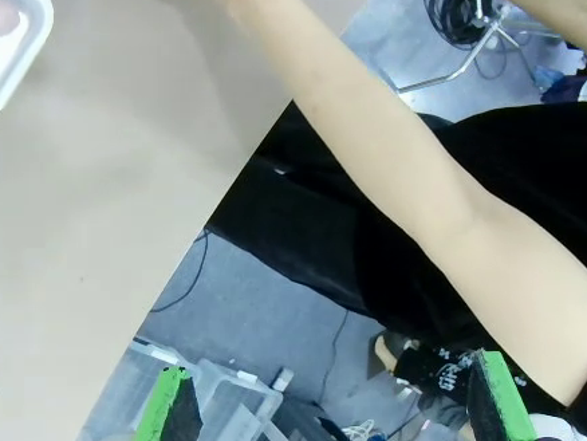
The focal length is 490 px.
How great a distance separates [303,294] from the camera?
78.65 inches

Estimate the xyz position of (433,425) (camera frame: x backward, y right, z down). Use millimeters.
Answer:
(-2941, 920, 1352)

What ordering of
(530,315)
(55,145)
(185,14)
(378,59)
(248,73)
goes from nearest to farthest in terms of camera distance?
(530,315)
(55,145)
(185,14)
(248,73)
(378,59)

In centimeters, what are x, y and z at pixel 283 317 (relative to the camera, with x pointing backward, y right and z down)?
(-196.7, -4.3, 39.2)

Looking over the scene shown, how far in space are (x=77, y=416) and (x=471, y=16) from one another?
2.195 meters

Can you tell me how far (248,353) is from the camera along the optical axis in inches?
75.27

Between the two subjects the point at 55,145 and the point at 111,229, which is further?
the point at 111,229

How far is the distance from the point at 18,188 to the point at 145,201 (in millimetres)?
142

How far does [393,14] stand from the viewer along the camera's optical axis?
185.1cm

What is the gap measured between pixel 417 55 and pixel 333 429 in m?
1.722

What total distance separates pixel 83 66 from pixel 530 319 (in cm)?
45.5

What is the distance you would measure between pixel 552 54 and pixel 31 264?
306.5cm

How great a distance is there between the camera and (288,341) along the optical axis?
2027mm

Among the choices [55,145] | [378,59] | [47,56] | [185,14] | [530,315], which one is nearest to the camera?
[530,315]

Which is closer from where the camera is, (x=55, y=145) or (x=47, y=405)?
(x=55, y=145)

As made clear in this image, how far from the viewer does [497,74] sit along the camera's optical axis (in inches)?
94.60

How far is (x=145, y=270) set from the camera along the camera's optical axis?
539mm

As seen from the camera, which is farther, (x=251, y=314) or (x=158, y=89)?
(x=251, y=314)

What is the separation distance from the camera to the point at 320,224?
63.9 centimetres

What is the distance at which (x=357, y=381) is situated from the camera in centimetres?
240.0

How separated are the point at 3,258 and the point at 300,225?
1.246ft

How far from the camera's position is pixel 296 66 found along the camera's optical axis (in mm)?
369

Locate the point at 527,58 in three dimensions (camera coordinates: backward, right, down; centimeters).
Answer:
(-253.3, 134.9, -97.7)
